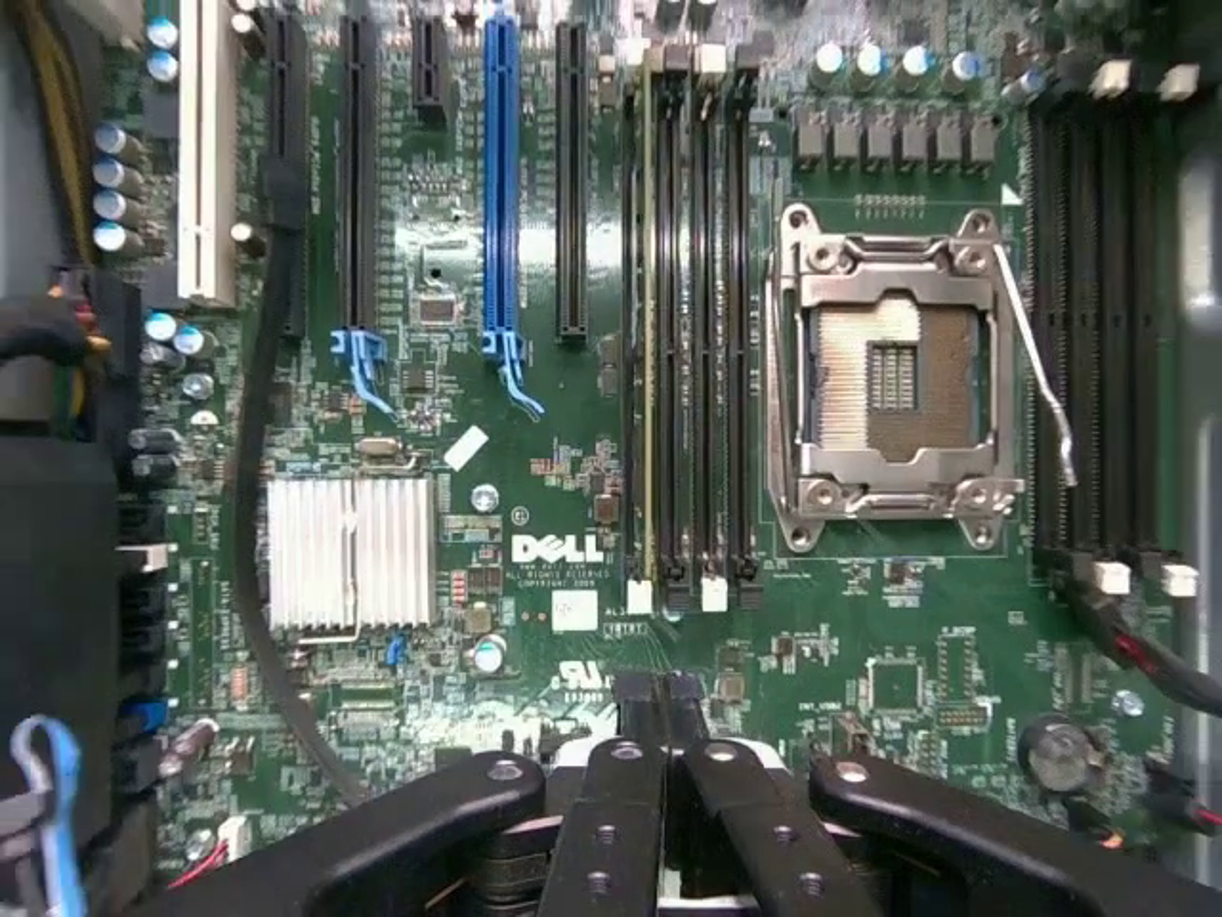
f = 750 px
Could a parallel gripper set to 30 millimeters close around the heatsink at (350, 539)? no
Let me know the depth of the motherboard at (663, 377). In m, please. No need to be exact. approximately 0.22 meters
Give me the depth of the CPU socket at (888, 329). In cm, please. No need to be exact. approximately 22 centimeters
